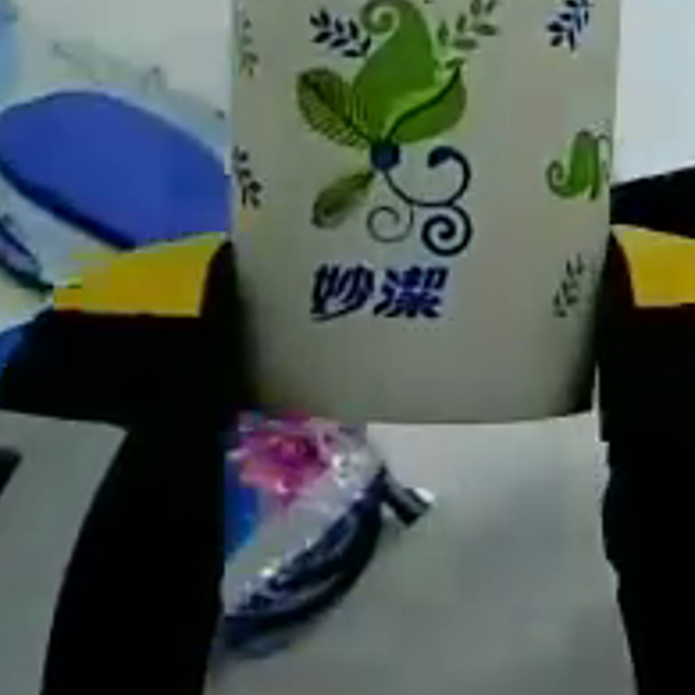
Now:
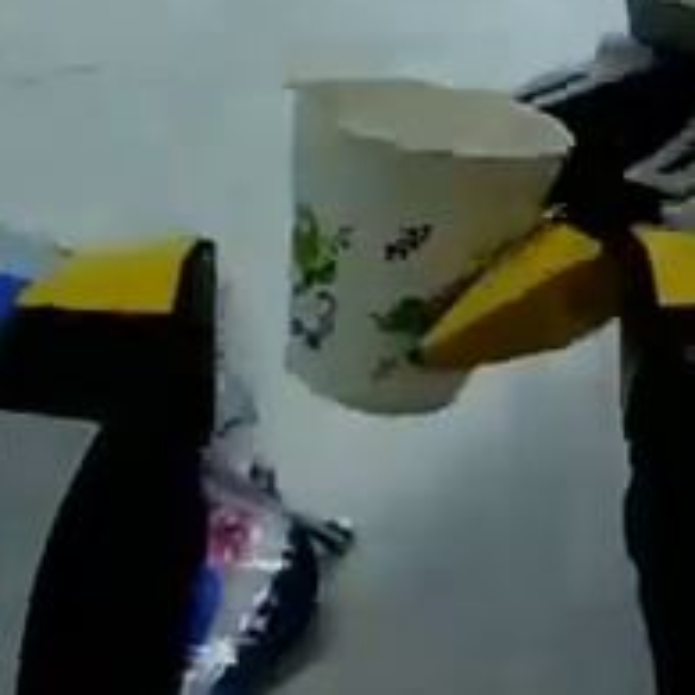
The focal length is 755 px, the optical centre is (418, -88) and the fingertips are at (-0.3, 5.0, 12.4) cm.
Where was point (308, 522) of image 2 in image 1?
[389, 480]
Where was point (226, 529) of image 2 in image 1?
[303, 451]
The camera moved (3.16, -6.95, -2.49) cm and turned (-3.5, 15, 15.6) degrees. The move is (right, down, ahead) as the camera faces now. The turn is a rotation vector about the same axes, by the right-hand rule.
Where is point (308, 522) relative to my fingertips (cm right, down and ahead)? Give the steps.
Same point in image 1: (389, 480)
Lens distortion: too large to triangulate
Depth by eye: about 22.1 cm
Right of the camera: about -4.3 cm
Down from the camera: about 23.8 cm
Offset = (right, down, depth) - fingertips = (-4.3, 23.8, 22.1) - (-0.3, 5.0, 12.4) = (-4.0, 18.8, 9.7) cm
Between the fingers? no
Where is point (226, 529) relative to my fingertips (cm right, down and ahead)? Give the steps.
Same point in image 1: (303, 451)
Lens distortion: too large to triangulate
Depth by eye: about 19.3 cm
Right of the camera: about -6.8 cm
Down from the camera: about 21.7 cm
Offset = (right, down, depth) - fingertips = (-6.8, 21.7, 19.3) - (-0.3, 5.0, 12.4) = (-6.5, 16.7, 6.9) cm
Between the fingers? no
